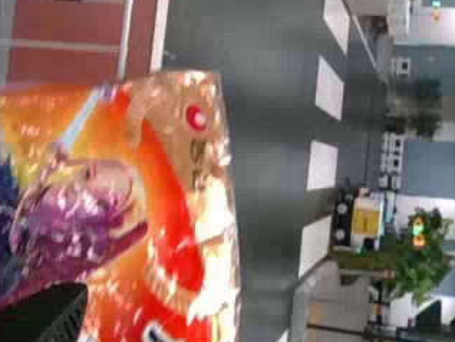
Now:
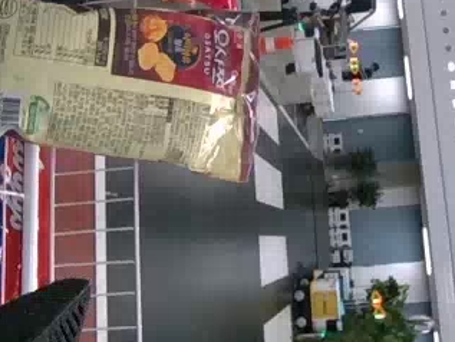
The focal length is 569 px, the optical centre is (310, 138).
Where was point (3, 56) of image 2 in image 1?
out of view
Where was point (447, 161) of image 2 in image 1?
out of view
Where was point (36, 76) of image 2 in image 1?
out of view
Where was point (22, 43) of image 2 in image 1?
out of view
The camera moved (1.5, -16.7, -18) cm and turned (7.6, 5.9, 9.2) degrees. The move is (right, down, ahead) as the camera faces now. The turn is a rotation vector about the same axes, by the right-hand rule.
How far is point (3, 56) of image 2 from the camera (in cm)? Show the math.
Same point in image 1: out of view, so can't triangulate
Depth ≈ 40.3 cm
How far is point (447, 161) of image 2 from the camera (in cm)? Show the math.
Same point in image 1: out of view, so can't triangulate
Depth ≈ 45.8 cm
